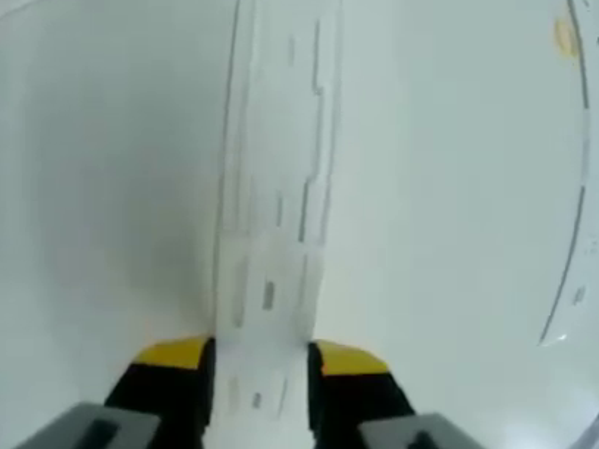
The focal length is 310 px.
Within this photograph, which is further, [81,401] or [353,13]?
[81,401]

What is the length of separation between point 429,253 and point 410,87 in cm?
7.1

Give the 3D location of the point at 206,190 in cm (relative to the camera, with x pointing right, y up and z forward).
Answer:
(-3.4, 1.2, 10.8)

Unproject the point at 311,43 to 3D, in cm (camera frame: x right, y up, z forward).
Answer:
(0.7, 6.7, 10.0)

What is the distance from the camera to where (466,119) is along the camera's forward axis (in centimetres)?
11.8

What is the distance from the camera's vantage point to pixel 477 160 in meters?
0.12

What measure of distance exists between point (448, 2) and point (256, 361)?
7.19 inches

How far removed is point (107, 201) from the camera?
102 millimetres

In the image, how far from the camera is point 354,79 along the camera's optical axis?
0.349ft

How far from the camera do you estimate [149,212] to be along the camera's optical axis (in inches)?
4.17

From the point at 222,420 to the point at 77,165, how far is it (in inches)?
5.28

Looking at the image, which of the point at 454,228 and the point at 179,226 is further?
the point at 454,228

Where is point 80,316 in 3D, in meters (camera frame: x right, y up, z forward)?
(-0.098, -0.045, 0.111)

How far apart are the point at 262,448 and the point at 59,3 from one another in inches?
9.44

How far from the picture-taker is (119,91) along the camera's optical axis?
92mm

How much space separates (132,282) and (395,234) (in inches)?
4.33

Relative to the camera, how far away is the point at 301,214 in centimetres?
11.4

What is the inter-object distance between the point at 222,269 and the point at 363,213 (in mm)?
58

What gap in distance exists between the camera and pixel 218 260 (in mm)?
113

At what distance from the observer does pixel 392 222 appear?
0.12m
